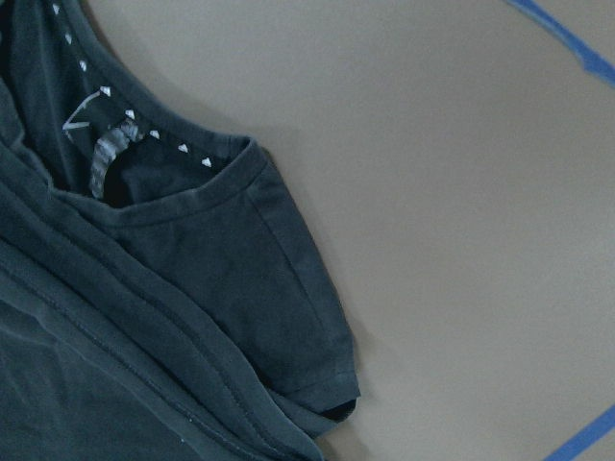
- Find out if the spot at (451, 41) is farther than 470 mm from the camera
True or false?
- false
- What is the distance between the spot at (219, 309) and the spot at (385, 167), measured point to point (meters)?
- Around 0.133 m.
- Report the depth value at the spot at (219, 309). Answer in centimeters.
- The spot at (219, 309) sits about 27.6 cm away.
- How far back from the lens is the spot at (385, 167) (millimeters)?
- Depth: 245 mm.
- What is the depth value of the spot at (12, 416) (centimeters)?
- Depth: 33.0 cm.
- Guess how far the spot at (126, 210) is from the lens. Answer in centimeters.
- It's 27.5 cm away.
